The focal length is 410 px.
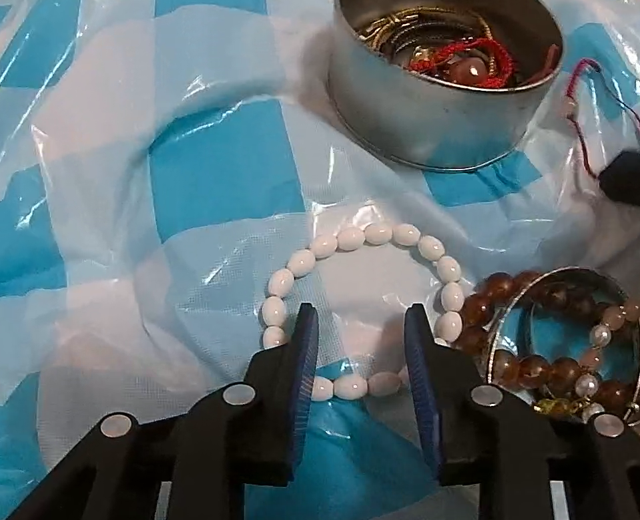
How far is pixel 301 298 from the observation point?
0.431 ft

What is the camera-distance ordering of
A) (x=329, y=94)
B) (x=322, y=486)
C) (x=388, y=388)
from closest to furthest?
(x=322, y=486), (x=388, y=388), (x=329, y=94)

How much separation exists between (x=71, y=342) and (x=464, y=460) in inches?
4.72

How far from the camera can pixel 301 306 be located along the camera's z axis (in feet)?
0.40

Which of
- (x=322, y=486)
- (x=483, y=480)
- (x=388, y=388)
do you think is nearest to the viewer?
(x=483, y=480)

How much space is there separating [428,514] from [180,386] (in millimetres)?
78

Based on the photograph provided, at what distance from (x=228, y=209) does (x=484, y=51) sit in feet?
0.44

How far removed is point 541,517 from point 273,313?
0.10m

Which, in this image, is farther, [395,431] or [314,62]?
[314,62]

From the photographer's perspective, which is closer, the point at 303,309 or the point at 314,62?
the point at 303,309

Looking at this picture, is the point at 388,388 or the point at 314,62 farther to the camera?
the point at 314,62

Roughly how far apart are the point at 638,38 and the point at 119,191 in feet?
0.95

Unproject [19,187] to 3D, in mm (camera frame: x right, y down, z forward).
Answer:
(-125, -25, 135)

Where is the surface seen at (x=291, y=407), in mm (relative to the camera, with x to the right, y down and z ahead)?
(-6, 31, 83)

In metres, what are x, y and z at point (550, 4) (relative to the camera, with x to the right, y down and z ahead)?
(0.143, -0.158, 0.191)

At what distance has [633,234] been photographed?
0.14 meters

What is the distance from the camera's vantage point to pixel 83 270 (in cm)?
14.5

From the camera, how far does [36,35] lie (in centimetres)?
14.6

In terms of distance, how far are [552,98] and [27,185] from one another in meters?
0.24

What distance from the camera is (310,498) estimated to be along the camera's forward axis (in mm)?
90

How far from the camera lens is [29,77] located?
0.477ft

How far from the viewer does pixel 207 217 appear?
0.14m

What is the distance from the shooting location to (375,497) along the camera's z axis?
0.09 metres
